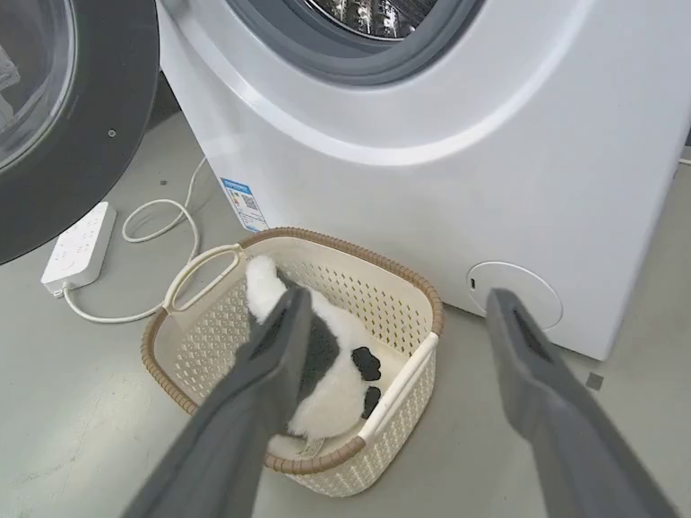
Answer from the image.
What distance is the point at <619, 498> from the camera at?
Roughly 57 mm from the viewpoint.
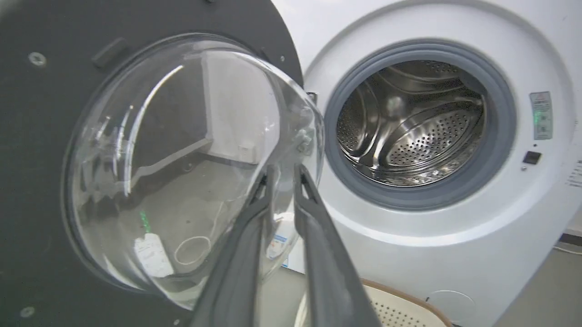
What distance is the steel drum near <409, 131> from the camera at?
Roughly 727 mm from the viewpoint.
